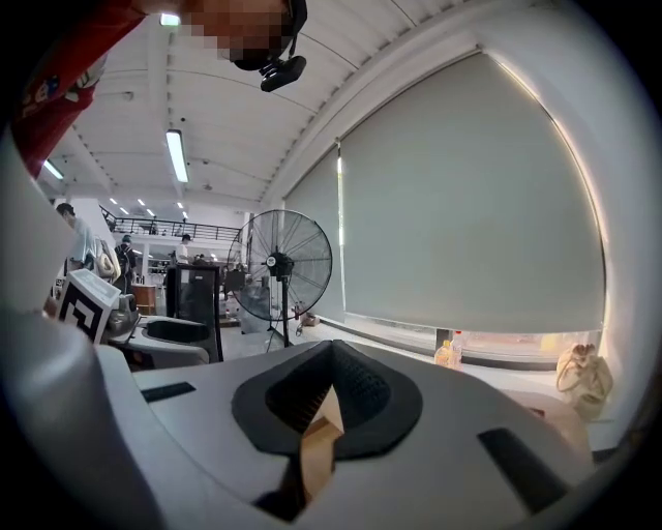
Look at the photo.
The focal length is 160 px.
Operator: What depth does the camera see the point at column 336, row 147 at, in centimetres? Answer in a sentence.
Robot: From the viewpoint of this photo, the point at column 336, row 147 is 166.6cm away.
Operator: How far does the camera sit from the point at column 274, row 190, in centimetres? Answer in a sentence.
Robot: The point at column 274, row 190 sits 289.3cm from the camera.
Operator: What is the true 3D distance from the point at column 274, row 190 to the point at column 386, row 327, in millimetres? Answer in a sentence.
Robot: The point at column 386, row 327 lies at a distance from the point at column 274, row 190 of about 3076mm.
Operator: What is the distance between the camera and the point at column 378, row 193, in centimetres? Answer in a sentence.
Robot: The distance from the camera to the point at column 378, row 193 is 117.1cm.
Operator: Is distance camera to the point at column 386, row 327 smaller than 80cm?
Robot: no
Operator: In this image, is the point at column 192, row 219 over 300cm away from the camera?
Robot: yes
